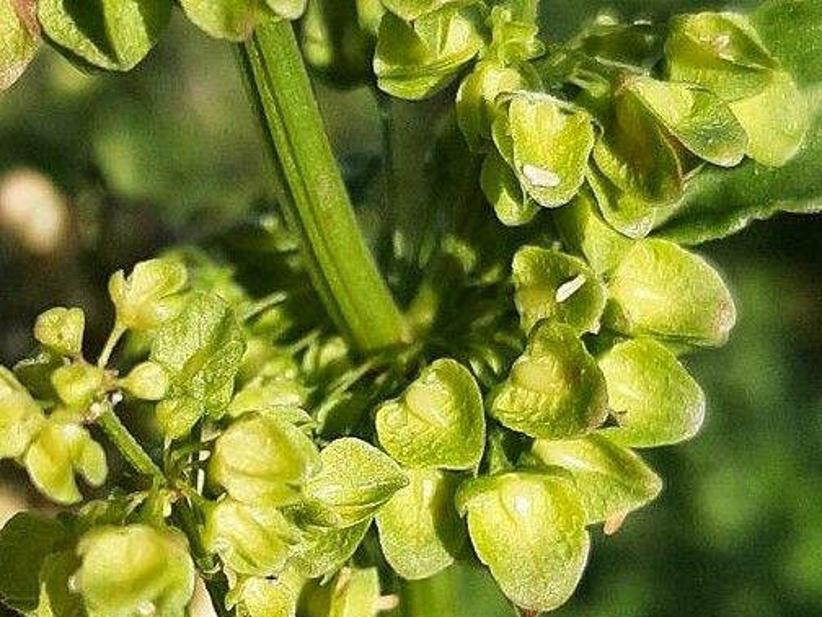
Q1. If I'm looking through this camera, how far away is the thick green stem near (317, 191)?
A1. 11.2 cm

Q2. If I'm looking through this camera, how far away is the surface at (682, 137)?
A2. 10.7 cm

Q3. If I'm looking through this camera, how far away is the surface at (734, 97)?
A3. 11.2 cm

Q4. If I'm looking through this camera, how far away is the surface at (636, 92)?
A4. 10.7 cm

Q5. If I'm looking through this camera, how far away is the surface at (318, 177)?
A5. 11.2 cm

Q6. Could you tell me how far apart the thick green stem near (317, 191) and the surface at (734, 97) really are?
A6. 1.7 cm

